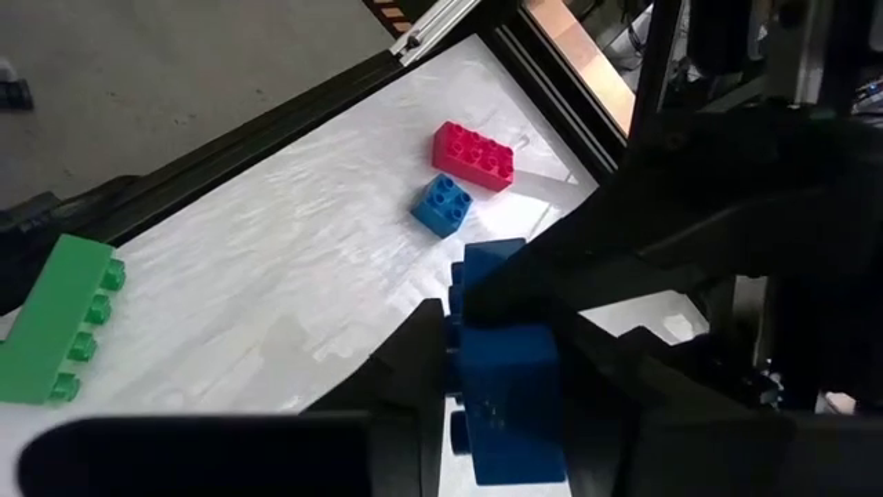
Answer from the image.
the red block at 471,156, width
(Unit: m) 0.035
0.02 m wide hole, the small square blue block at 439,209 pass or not No
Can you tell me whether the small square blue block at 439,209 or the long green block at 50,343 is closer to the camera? long green block
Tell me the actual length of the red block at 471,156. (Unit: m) 0.067
